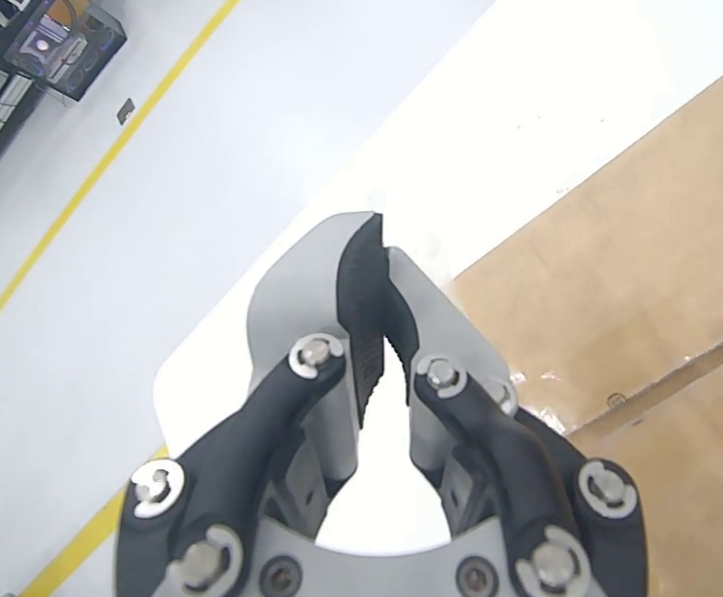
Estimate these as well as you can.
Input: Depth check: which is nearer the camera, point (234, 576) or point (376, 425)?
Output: Point (234, 576).
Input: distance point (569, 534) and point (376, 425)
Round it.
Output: 18 inches.
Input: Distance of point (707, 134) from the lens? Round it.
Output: 9 inches.
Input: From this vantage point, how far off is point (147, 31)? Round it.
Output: 90 inches.
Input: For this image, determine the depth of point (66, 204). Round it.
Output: 90 inches.
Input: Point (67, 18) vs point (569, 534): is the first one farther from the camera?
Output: Yes.
